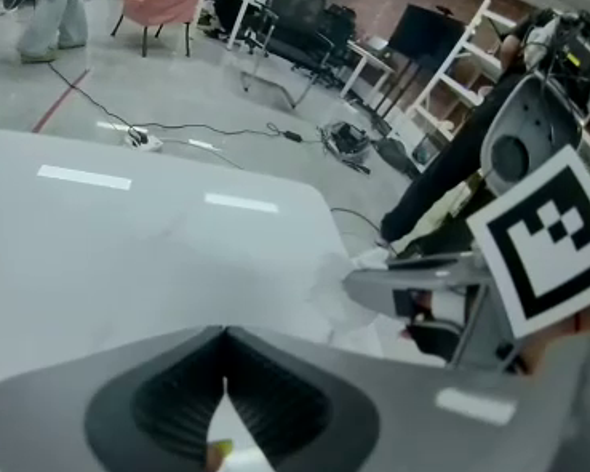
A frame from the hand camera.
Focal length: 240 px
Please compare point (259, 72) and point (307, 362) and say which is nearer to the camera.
Point (307, 362).

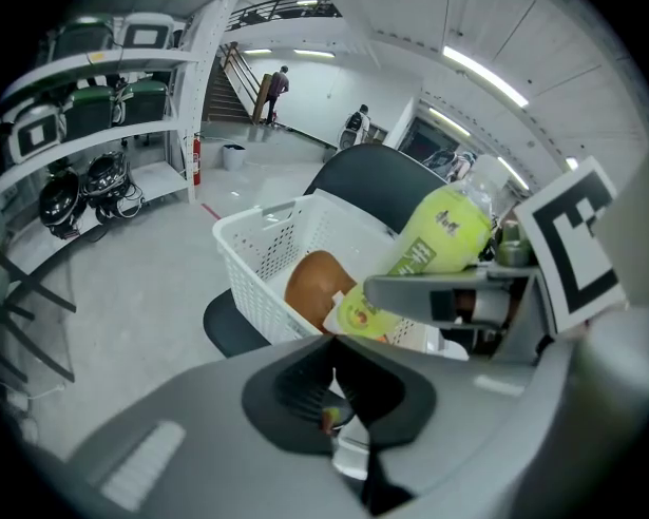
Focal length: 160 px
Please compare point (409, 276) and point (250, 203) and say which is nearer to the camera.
Point (409, 276).

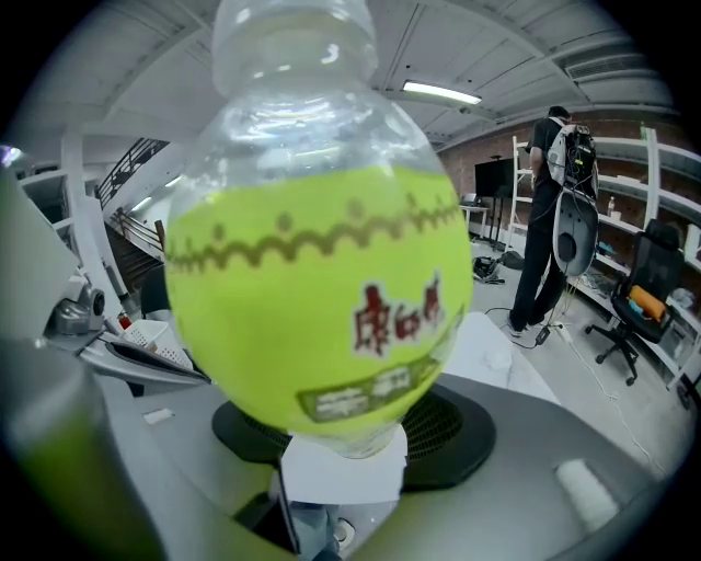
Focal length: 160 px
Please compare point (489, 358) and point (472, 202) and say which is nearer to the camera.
Point (489, 358).

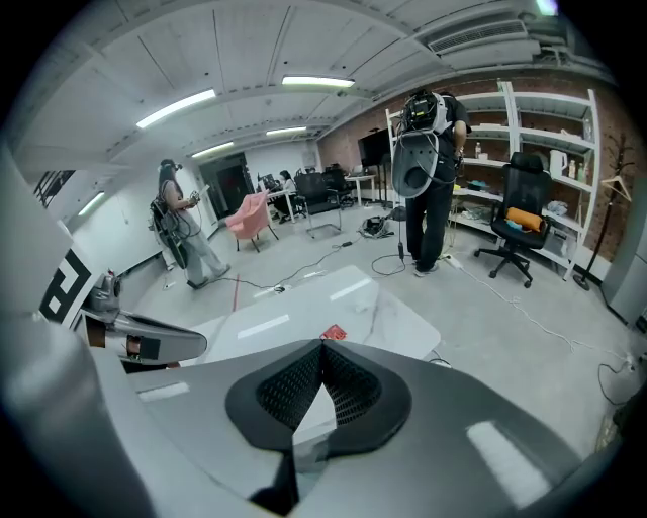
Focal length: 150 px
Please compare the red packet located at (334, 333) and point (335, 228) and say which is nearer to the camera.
The red packet located at (334, 333).

